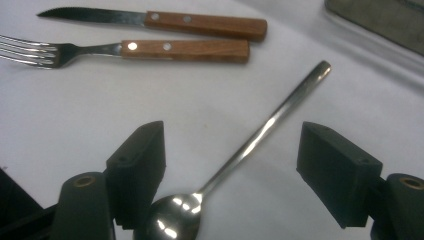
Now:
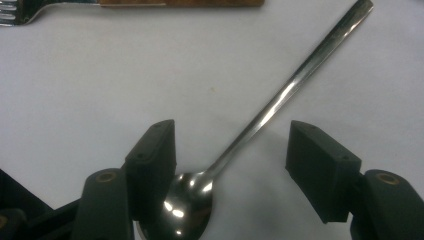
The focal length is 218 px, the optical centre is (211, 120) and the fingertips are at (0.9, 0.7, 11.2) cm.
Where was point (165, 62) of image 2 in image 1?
[168, 102]
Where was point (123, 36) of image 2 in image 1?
[136, 81]
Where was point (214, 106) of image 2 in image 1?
[206, 139]
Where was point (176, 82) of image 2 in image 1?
[176, 119]
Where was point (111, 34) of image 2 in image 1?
[127, 79]
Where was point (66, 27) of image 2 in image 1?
[92, 72]
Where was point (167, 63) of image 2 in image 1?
[170, 103]
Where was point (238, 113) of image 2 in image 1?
[225, 146]
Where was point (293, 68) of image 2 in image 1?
[271, 110]
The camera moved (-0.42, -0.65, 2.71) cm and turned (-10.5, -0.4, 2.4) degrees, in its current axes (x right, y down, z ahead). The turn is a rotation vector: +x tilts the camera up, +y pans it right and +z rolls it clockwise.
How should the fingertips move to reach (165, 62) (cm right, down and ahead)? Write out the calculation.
Match in image 1: (168, 102)
Lens distortion: small
Without the rotation = (168, 102) rotated by (10.5, 0.4, -2.4) degrees = (167, 63)
Disparity in x = 167 − 165 = 2 px, too small to triangulate
Estimated depth ≈ 13.0 cm
Right of the camera = (x − centre x) × depth ÷ focal length = (165 − 211) × 13.0 ÷ 218 = -2.7 cm
Down from the camera = (y − centre y) × depth ÷ focal length = (62 − 120) × 13.0 ÷ 218 = -3.5 cm
From the fingertips = (right, down, depth) − fingertips = (-2.7, -3.5, 13.0) − (0.9, 0.7, 11.2) = (-3.6, -4.2, 1.8) cm
Would the fingertips close on that exact spot? no
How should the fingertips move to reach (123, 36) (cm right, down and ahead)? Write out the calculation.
Match in image 1: (136, 81)
Lens distortion: small
Without the rotation = (136, 81) rotated by (10.5, 0.4, -2.4) degrees = (131, 41)
Disparity in x = 131 − 123 = 8 px, too small to triangulate
Estimated depth ≈ 13.5 cm
Right of the camera = (x − centre x) × depth ÷ focal length = (123 − 211) × 13.5 ÷ 218 = -5.4 cm
Down from the camera = (y − centre y) × depth ÷ focal length = (36 − 120) × 13.5 ÷ 218 = -5.2 cm
From the fingertips = (right, down, depth) − fingertips = (-5.4, -5.2, 13.5) − (0.9, 0.7, 11.2) = (-6.3, -5.9, 2.3) cm
Would the fingertips close on that exact spot? no
